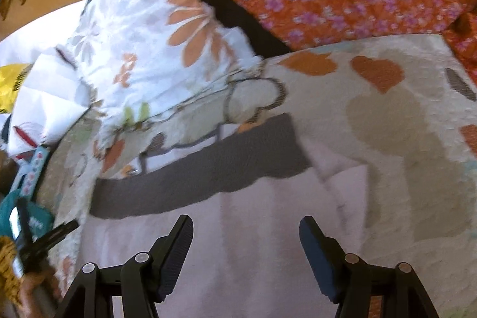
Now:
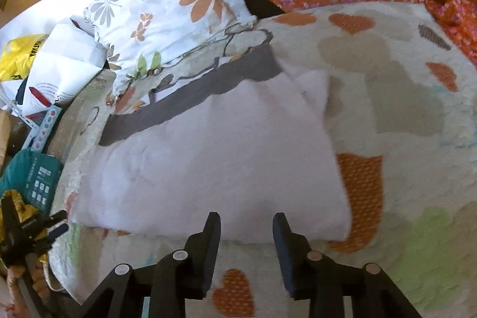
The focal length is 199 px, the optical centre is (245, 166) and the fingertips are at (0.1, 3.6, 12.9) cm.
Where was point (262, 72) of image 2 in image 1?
[284, 163]
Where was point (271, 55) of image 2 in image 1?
[293, 135]
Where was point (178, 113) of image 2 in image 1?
[179, 205]
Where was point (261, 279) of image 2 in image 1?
out of view
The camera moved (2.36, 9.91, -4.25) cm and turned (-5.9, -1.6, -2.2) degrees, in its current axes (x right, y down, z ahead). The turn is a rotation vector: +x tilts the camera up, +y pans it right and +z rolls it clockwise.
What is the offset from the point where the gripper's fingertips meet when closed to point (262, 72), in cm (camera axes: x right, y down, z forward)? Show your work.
Same point in image 1: (284, 163)
Lens distortion: too large to triangulate
Depth by eye ~ 23.2 cm
Right of the camera ~ 2.1 cm
Down from the camera ~ -11.9 cm
Offset = (right, down, depth) - fingertips = (2.1, -11.9, 23.2) - (0.1, 3.6, 12.9) = (2.0, -15.5, 10.3) cm
Is that point where the fingertips would close? no
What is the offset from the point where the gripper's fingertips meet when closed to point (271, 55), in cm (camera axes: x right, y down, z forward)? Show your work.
Same point in image 1: (293, 135)
Lens distortion: too large to triangulate
Depth by eye ~ 23.9 cm
Right of the camera ~ 3.6 cm
Down from the camera ~ -15.1 cm
Offset = (right, down, depth) - fingertips = (3.6, -15.1, 23.9) - (0.1, 3.6, 12.9) = (3.5, -18.7, 11.0) cm
Is that point where the fingertips would close? no
